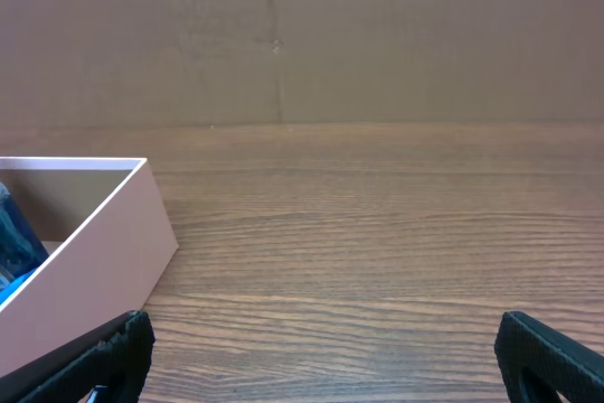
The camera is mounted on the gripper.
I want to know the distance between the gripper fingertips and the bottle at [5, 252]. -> Roughly 32.6 cm.
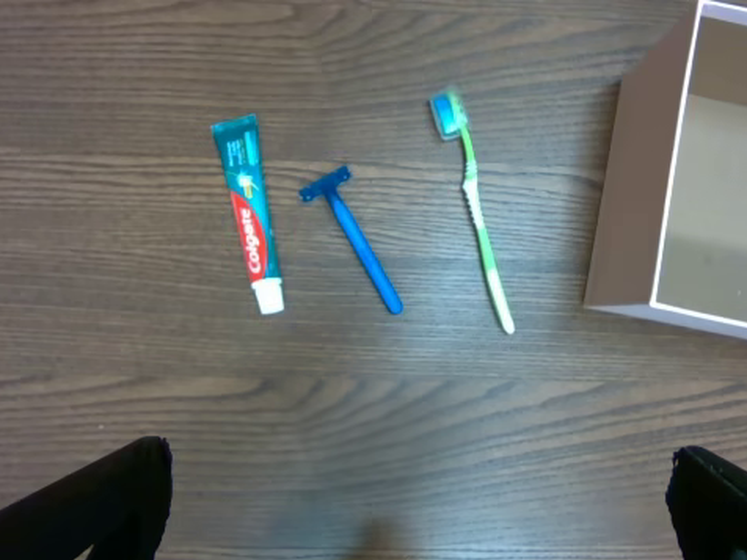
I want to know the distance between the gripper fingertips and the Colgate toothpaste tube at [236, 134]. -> Roughly 33.9 cm.
